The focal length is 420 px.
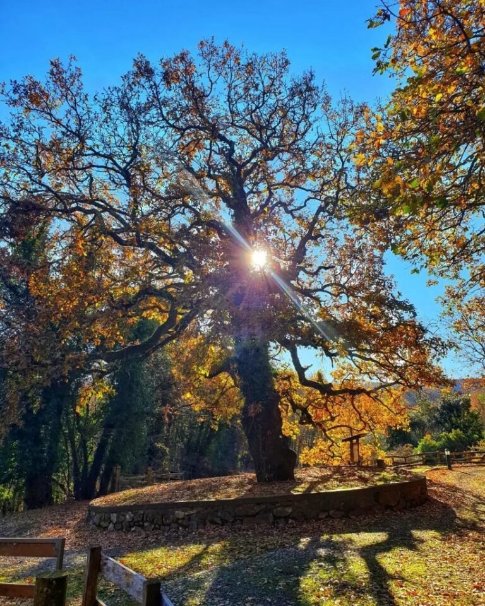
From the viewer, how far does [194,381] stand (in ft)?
53.8

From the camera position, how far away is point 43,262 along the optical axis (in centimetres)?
1333

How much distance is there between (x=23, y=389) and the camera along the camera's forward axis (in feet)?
37.2

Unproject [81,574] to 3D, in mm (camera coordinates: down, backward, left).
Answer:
(4801, -7344, 2838)

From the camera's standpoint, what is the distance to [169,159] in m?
13.0

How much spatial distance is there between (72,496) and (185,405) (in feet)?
27.3

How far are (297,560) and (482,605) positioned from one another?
2.85 meters

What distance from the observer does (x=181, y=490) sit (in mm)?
12859

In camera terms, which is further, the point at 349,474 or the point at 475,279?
the point at 349,474

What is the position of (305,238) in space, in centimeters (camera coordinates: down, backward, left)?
(-221, -1434, -219)

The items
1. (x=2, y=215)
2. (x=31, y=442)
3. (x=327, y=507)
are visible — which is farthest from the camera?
(x=31, y=442)

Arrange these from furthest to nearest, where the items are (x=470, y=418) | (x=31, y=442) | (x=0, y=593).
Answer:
(x=470, y=418)
(x=31, y=442)
(x=0, y=593)

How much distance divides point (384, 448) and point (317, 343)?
111ft

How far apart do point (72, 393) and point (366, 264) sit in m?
17.4

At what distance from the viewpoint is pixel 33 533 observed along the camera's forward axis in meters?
13.8

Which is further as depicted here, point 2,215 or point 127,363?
point 127,363

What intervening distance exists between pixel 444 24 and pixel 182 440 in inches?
1243

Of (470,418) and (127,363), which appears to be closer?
(127,363)

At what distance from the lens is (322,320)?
12.7 m

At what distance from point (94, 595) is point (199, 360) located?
35.4 feet

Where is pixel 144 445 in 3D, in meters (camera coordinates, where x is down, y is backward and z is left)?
(8.68, -25.34, 5.95)

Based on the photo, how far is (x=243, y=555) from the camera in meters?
7.60

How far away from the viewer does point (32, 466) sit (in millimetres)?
20953
